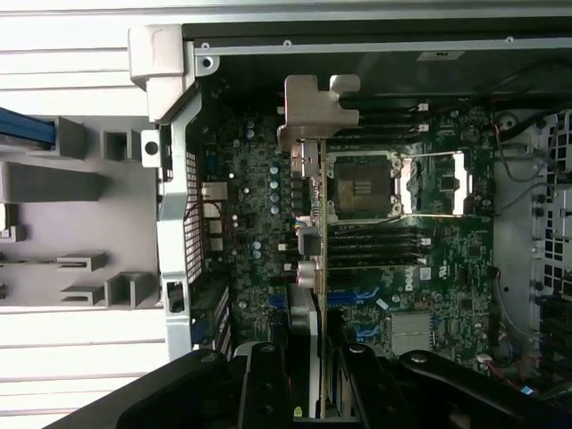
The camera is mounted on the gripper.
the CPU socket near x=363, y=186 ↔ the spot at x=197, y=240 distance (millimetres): 176
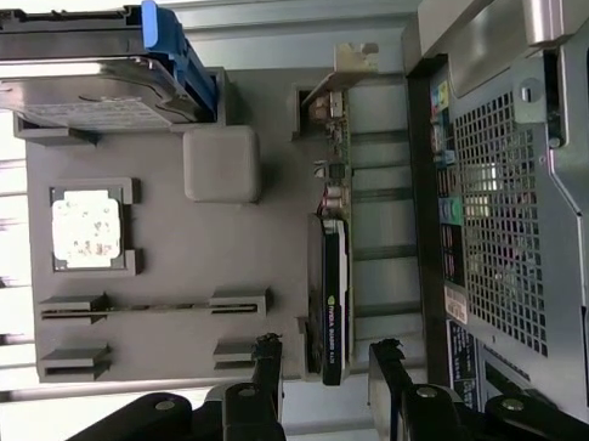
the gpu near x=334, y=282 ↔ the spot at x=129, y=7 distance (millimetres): 156
